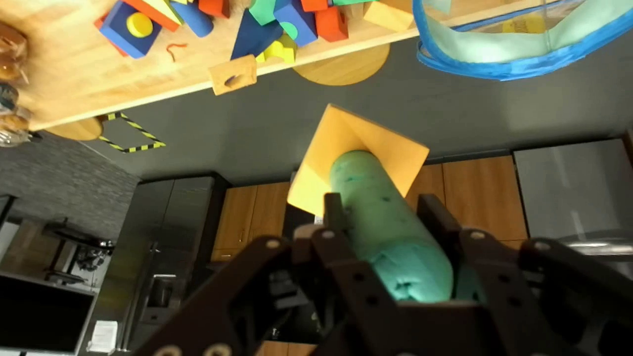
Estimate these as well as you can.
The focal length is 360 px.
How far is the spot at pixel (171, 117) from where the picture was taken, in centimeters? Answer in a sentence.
The camera sees the spot at pixel (171, 117) at a depth of 240.3 cm.

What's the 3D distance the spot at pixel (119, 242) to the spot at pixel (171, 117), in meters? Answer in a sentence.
The spot at pixel (119, 242) and the spot at pixel (171, 117) sit about 1.245 m from each other.

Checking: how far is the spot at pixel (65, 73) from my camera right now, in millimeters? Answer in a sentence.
The distance between the lens and the spot at pixel (65, 73) is 826 mm.

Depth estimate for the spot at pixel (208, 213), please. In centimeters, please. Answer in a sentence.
The distance between the lens and the spot at pixel (208, 213) is 282.9 cm.

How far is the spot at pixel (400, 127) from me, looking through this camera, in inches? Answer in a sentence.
The spot at pixel (400, 127) is at a depth of 92.9 in.

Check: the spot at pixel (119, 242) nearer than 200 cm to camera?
no

